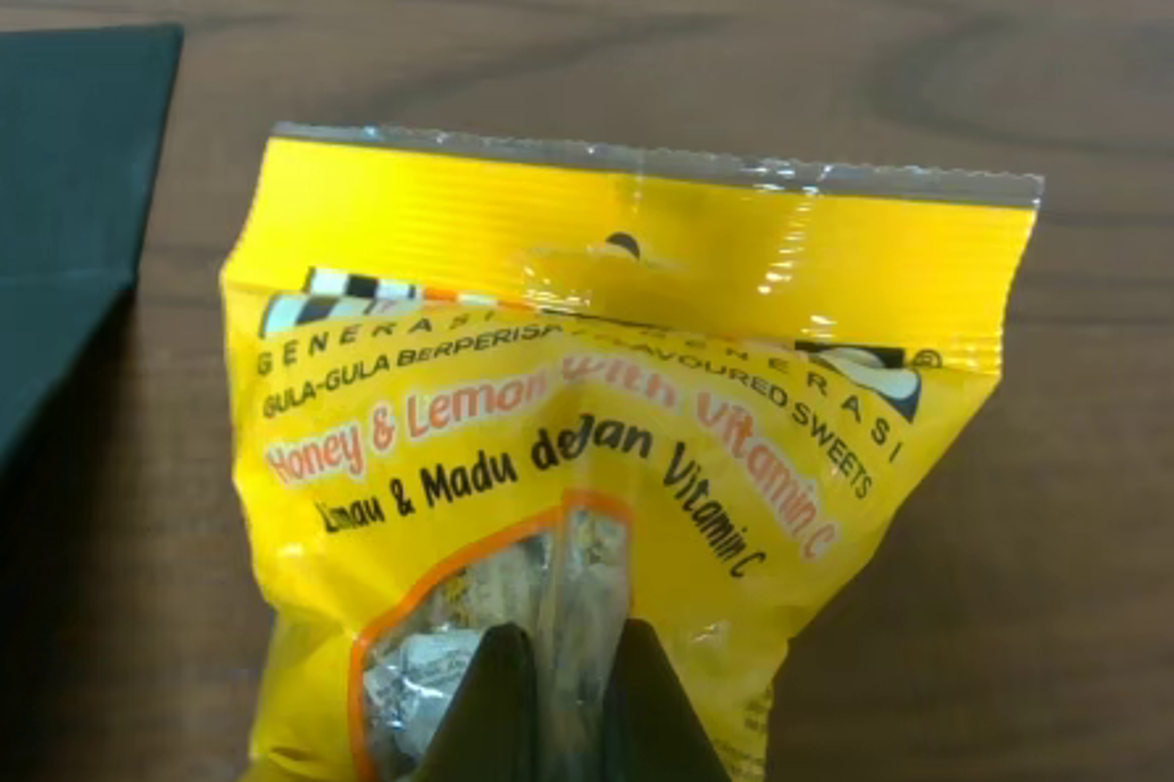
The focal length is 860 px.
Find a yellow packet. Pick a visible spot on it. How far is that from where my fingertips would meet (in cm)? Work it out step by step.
Where the fingertips would meet: at (553, 694), depth ~ 9.5 cm
Yellow packet: at (625, 356), depth ~ 10.3 cm
Forward = object depth - fingertip depth = 10.3 - 9.5 = 0.8 cm
Right of the fingertips ~ 0.9 cm
Down from the fingertips ~ -3.8 cm
Distance = sqrt(forward**2 + right**2 + down**2) = sqrt(0.8**2 + 0.9**2 + (-3.8)**2) = 4.0 cm
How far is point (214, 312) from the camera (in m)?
0.170
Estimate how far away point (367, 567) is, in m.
0.106
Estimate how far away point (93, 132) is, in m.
0.192
